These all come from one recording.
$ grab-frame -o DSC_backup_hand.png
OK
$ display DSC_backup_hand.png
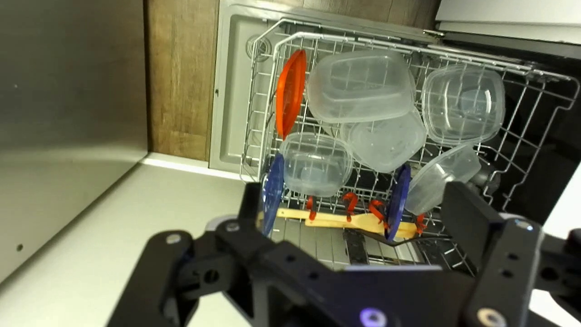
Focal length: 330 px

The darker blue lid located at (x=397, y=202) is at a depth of seventy-three centimetres.
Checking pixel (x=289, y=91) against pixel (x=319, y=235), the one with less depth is pixel (x=289, y=91).
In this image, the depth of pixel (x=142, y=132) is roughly one hundred twenty-six centimetres.
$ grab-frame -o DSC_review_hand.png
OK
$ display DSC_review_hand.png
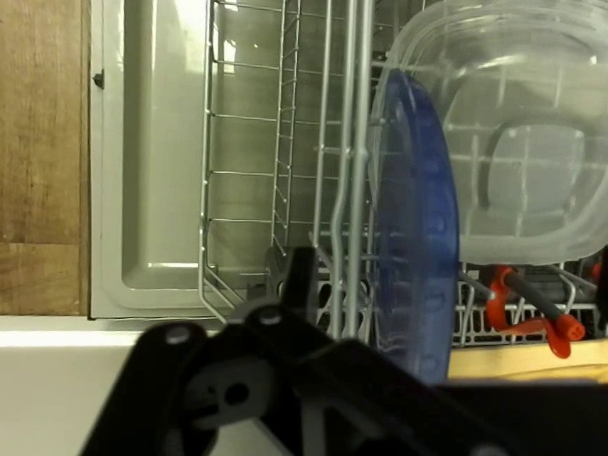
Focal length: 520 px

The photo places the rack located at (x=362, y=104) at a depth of twenty centimetres.
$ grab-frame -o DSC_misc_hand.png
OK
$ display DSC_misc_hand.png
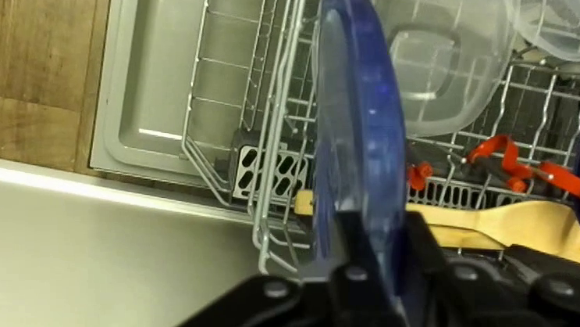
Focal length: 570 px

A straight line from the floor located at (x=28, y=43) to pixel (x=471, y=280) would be one hundred four centimetres long.
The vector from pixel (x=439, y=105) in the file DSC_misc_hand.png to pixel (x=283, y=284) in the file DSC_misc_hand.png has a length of forty-two centimetres.
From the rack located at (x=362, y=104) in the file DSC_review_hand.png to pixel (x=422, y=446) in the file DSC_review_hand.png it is fifteen centimetres.
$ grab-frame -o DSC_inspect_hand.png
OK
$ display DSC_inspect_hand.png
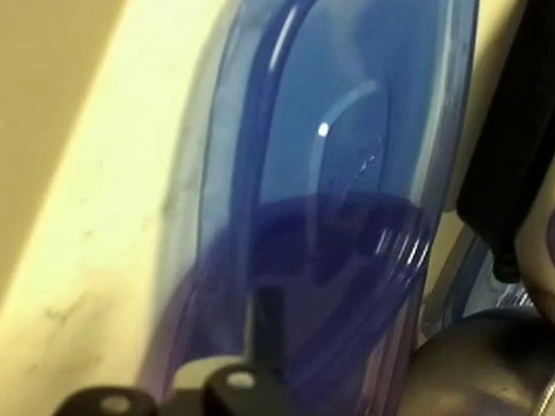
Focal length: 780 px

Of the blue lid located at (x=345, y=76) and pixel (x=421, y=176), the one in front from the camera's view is the blue lid located at (x=345, y=76).
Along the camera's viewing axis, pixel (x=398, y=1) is twenty-six centimetres out.
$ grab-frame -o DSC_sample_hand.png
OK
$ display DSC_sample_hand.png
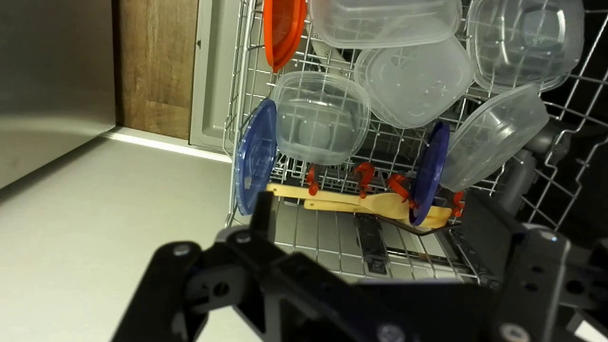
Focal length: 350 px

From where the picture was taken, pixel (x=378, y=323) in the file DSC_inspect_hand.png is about thirty-two centimetres away.
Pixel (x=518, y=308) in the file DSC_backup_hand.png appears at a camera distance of seven centimetres.
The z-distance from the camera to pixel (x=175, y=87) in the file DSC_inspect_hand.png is nineteen centimetres.
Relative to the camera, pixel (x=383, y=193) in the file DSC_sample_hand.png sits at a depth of sixty-nine centimetres.
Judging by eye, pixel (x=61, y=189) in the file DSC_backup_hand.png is eighty-two centimetres from the camera.
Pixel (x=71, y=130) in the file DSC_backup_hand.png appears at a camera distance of eighty-three centimetres.
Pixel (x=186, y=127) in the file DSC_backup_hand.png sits one hundred thirty-five centimetres from the camera.
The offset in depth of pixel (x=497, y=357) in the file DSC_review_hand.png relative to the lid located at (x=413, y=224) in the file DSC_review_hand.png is twenty centimetres.
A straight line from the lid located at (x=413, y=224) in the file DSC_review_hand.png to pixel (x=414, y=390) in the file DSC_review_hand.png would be nine centimetres long.
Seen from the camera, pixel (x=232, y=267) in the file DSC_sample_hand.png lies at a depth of eleven centimetres.
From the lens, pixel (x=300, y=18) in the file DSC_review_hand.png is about sixty-one centimetres away.
